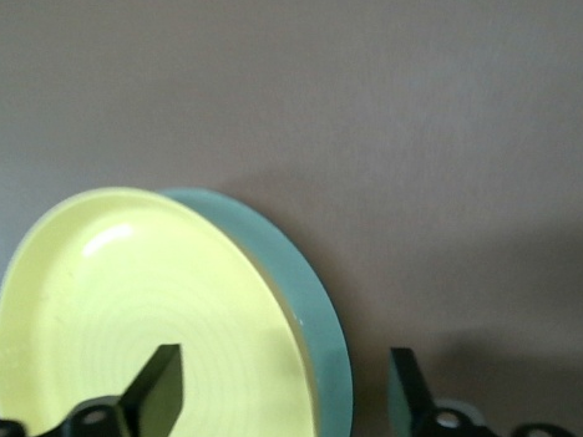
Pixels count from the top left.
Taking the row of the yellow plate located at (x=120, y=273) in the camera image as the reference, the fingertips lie below it.
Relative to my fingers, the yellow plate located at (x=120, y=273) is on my left.
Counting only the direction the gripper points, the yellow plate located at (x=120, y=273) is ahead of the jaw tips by 8 centimetres.
